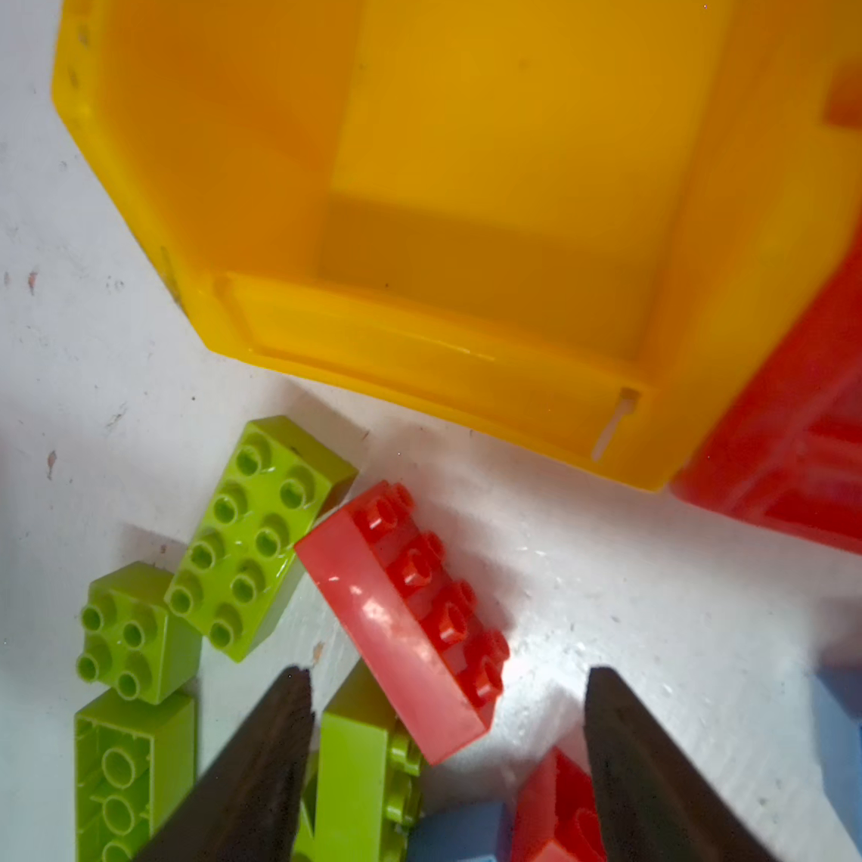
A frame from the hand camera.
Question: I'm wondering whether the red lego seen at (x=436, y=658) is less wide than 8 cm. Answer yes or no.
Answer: yes

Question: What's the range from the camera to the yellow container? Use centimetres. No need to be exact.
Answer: 14 cm or so.

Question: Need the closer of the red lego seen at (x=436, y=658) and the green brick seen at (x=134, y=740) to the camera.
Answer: The red lego, I think.

